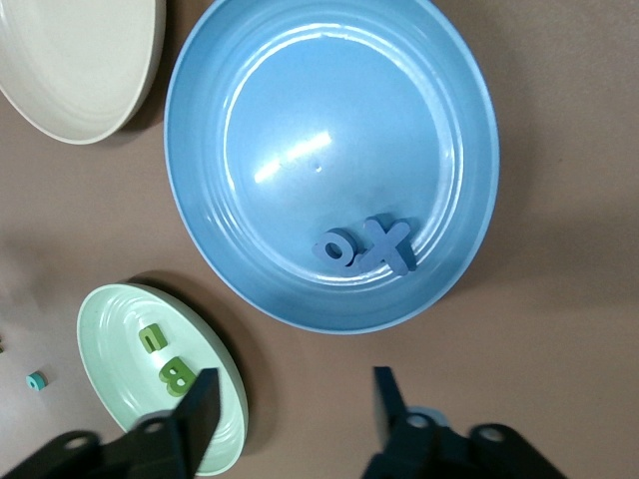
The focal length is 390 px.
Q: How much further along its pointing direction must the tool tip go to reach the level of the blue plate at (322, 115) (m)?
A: Roughly 0.066 metres.
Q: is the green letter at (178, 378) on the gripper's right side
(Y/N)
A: N.
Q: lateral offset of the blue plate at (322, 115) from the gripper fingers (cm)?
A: 1.2 centimetres to the right.
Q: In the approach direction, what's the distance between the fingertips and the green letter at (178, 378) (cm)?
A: Roughly 17.6 centimetres.
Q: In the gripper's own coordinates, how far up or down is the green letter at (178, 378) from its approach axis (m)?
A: 0.086 metres down.
